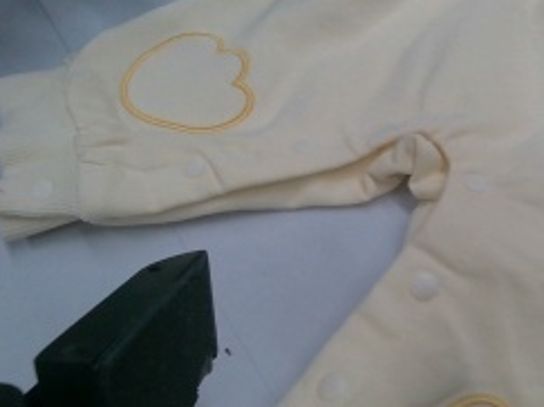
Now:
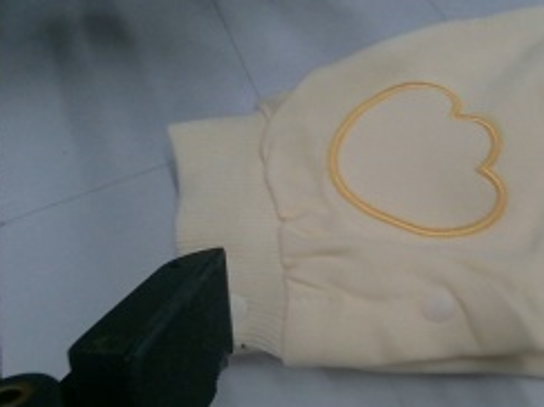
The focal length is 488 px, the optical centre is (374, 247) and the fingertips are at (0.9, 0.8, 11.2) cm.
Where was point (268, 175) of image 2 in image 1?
[68, 103]
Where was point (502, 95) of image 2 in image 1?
[252, 33]
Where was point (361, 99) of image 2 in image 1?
[145, 48]
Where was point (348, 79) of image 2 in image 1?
[133, 35]
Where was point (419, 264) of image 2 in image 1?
[183, 145]
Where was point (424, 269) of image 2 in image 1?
[186, 147]
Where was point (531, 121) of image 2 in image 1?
[273, 47]
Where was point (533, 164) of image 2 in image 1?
[275, 75]
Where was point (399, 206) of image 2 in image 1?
[174, 114]
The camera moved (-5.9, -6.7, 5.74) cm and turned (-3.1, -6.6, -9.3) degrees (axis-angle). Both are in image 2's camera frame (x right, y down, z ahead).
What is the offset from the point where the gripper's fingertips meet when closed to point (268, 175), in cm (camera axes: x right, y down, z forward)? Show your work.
Same point in image 1: (68, 103)
Lens distortion: small
Corrected for the turn = (68, 103) rotated by (3.1, 6.6, 9.3) degrees = (164, 42)
Disparity in y = 42 − 175 = -133 px
Pixels from centre = 42 − 247 = -205 px
Depth = (focal length × move down − pixels from centre × move ahead) ÷ disparity = (488 × (-6.7) − (-205) × 5.74) ÷ (-133) = (-3269.6 − (-1176.7)) ÷ (-133) = -2092.9 ÷ (-133) = 15.7 cm
Right of the camera = (x − centre x) × depth ÷ focal length = (268 − 374) × 15.7 ÷ 488 = -3.4 cm
Down from the camera = (y − centre y) × depth ÷ focal length = (175 − 247) × 15.7 ÷ 488 = -2.3 cm
From the fingertips = (right, down, depth) − fingertips = (-3.4, -2.3, 15.7) − (0.9, 0.8, 11.2) = (-4.3, -3.1, 4.5) cm
Between the fingers? no
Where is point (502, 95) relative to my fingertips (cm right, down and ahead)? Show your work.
Same point in image 1: (252, 33)
Lens distortion: small
Corrected for the turn = (252, 33) rotated by (3.1, 6.6, 9.3) degrees = (346, -8)
Disparity in x = 346 − 502 = -156 px
Pixels from centre = 346 − 374 = -28 px
Depth = (focal length × move right − pixels from centre × move ahead) ÷ disparity = (488 × (-5.9) − (-28) × 5.74) ÷ (-156) = (-2879.2 − (-160.72)) ÷ (-156) = -2718.48 ÷ (-156) = 17.4 cm
Right of the camera = (x − centre x) × depth ÷ focal length = (502 − 374) × 17.4 ÷ 488 = 4.6 cm
Down from the camera = (y − centre y) × depth ÷ focal length = (95 − 247) × 17.4 ÷ 488 = -5.4 cm
From the fingertips = (right, down, depth) − fingertips = (4.6, -5.4, 17.4) − (0.9, 0.8, 11.2) = (3.7, -6.2, 6.2) cm
Between the fingers? no
